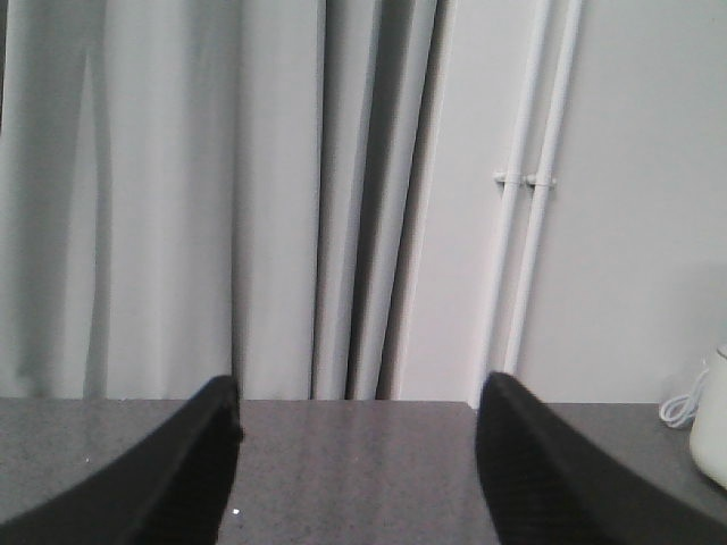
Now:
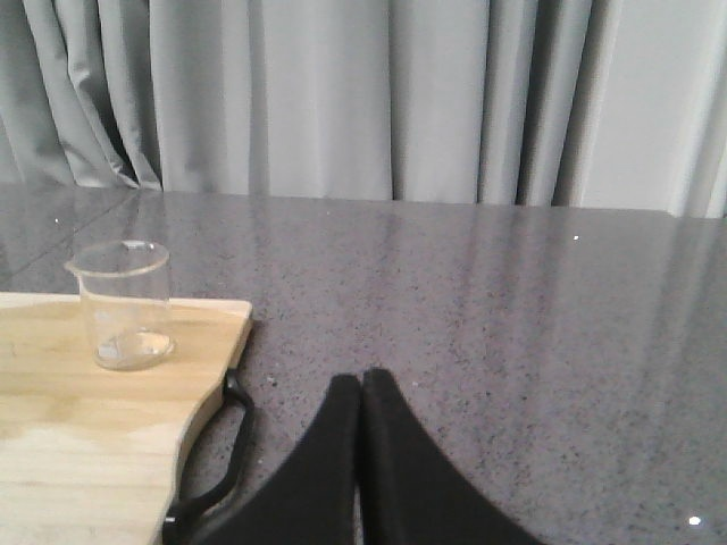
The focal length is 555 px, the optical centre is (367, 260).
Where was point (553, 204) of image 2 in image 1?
[377, 398]
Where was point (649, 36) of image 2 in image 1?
[444, 266]
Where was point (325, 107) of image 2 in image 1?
[168, 316]
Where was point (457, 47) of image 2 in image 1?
[291, 268]
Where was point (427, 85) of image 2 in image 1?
[266, 297]
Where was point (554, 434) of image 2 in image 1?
out of view
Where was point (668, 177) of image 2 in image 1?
[467, 373]
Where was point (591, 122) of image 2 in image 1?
[404, 328]
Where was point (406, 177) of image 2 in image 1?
[245, 374]
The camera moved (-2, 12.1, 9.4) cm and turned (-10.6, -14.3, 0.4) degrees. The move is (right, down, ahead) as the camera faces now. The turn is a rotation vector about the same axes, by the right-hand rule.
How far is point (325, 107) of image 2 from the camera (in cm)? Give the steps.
In image 1: (168, 316)
Lens distortion: small
Corrected for the turn = (168, 316) rotated by (10.6, 14.3, -0.4) degrees = (315, 213)
Disparity in y = 213 - 107 = 106 px
Pixels from centre = 213 - 260 = -47 px
Depth = (focal length * move down - pixels from centre * move ahead) / disparity = (555 * 12.1 - (-47) * 9.4) / 106 = (6715.5 - (-441.8)) / 106 = 7157.3 / 106 = 67.5 cm
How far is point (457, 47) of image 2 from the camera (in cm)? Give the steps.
In image 1: (291, 268)
Lens distortion: small
Corrected for the turn = (291, 268) rotated by (10.6, 14.3, -0.4) degrees = (430, 164)
Disparity in y = 164 - 47 = 117 px
Pixels from centre = 164 - 260 = -96 px
Depth = (focal length * move down - pixels from centre * move ahead) / disparity = (555 * 12.1 - (-96) * 9.4) / 117 = (6715.5 - (-902.4)) / 117 = 7617.9 / 117 = 65.1 cm
